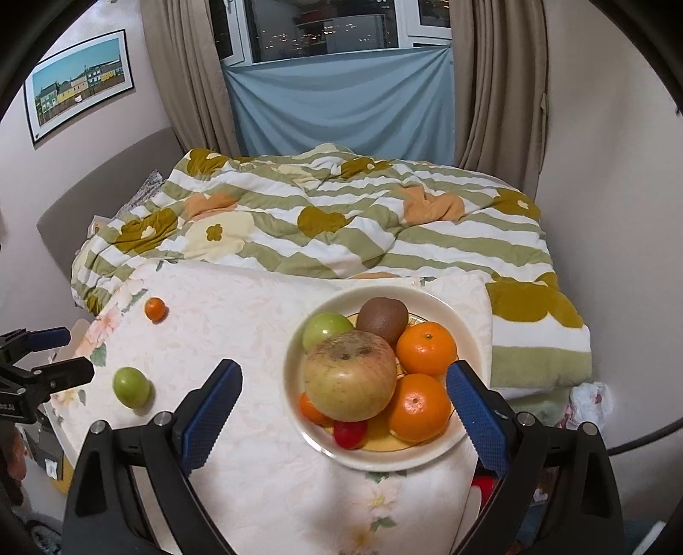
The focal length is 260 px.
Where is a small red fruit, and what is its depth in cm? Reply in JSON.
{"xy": [350, 433], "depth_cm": 19.5}
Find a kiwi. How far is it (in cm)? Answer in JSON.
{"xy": [382, 316], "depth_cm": 25.5}
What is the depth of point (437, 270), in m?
0.565
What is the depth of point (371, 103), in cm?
113.1
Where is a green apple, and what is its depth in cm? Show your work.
Pixel: (327, 327)
Edge pixels: (301, 339), (344, 317)
Size in pixels = sqrt((344 - 301)^2 + (339 - 317)^2) = 48 px
True size: about 4.7 cm
Distance = focal length * true size / size in pixels = 260 * 4.7 / 48 = 25.5 cm
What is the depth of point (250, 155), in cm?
151.6
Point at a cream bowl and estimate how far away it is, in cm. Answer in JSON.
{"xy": [464, 346], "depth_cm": 24.5}
